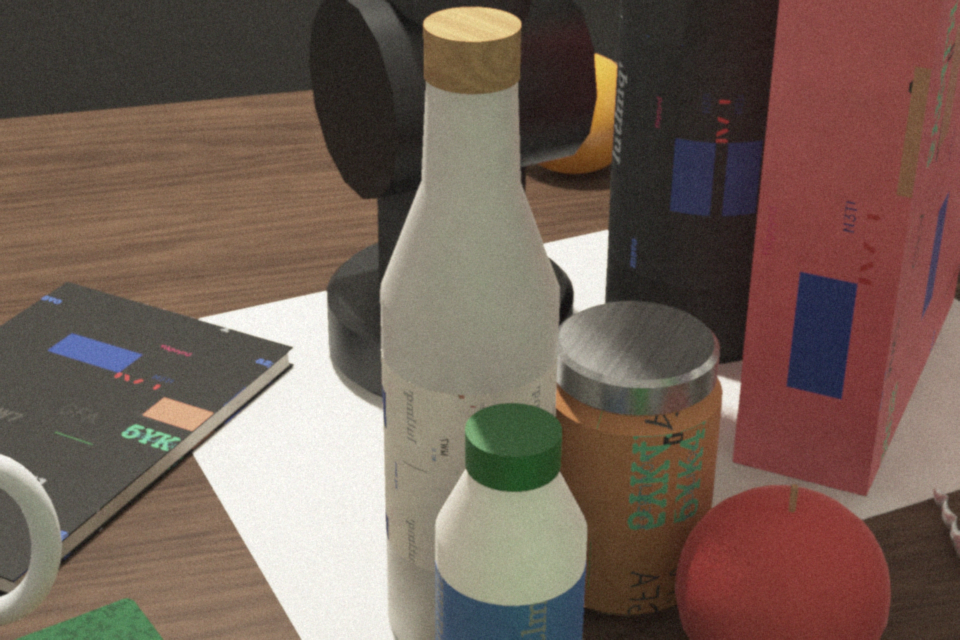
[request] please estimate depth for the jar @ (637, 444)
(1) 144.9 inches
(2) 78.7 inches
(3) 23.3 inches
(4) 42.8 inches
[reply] 3
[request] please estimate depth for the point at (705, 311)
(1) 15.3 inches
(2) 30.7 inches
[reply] 2
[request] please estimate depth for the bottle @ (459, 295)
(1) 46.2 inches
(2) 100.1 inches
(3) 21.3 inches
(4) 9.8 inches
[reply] 3
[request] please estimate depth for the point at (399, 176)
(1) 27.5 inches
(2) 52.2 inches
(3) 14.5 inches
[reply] 1
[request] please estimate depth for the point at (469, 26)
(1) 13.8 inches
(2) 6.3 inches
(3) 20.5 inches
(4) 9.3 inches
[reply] 3
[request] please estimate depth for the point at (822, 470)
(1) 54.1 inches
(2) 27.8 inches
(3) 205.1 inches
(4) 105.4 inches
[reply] 2
